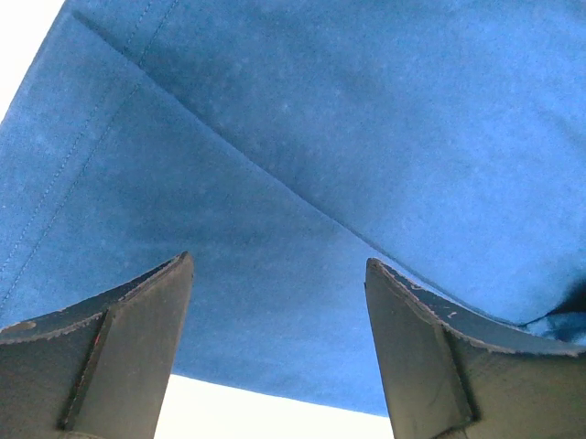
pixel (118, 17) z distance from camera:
12.2 cm
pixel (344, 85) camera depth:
16.2 cm
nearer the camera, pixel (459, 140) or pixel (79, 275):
Pixel (79, 275)
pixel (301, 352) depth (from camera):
23.7 cm
